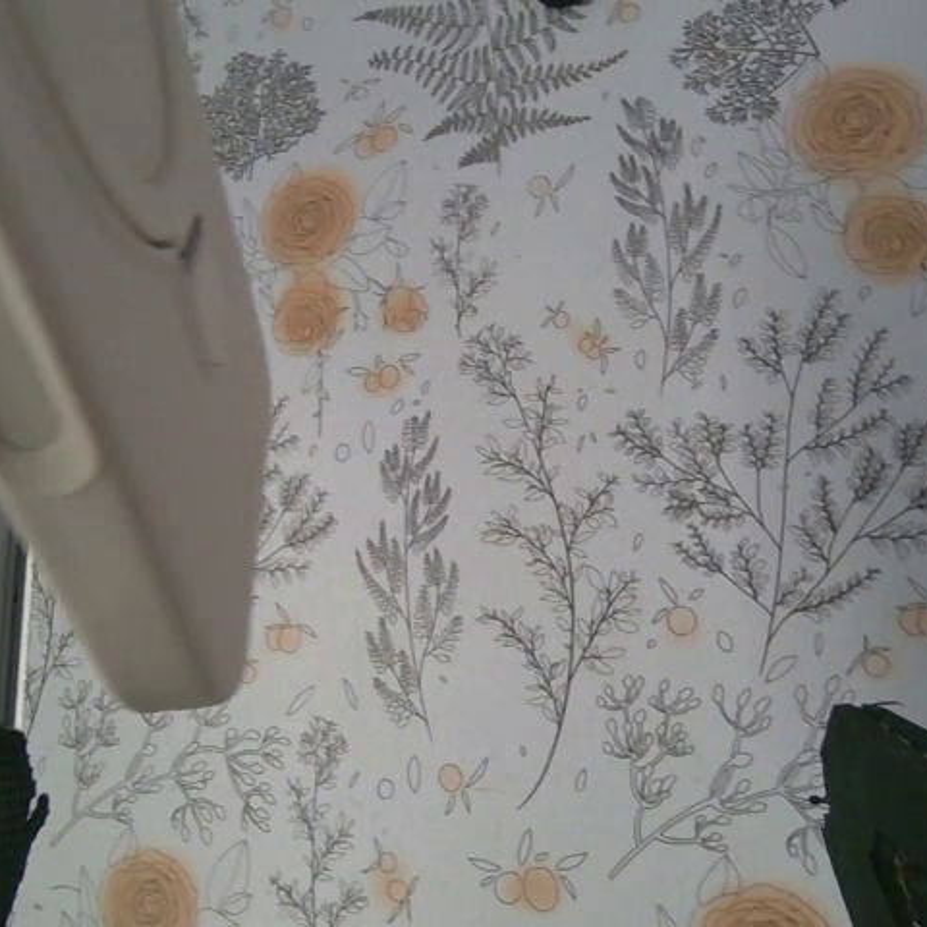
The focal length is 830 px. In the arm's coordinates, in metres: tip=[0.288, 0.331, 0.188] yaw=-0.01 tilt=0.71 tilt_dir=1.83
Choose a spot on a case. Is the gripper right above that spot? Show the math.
Case: pixel (39, 290)
Going straight down, the gripper lands at: (571, 705)
Error right in the image ≈ -0.015 m
Error up in the image ≈ 0.037 m
Image right, in the arm's axes = (cos(yaw), sin(yaw)) = (cos(-0.01), sin(-0.01)) = (1.000, -0.010)
Image up, in the arm's axes = (-sin(yaw), cos(yaw)) = (0.010, 1.000)
Move = error right × image right + error up × image up = -0.015 × (1.000, -0.010) + 0.037 × (0.010, 1.000) = (-0.015, 0.037) m
Target = tip + move = (0.288, 0.331) + (-0.015, 0.037) = (0.273, 0.368) m
Length of the move = √((-0.015)² + 0.037²) = 0.040 m
Lined up (within 0.02 m)? 0.040 ≥ 0.02, so no
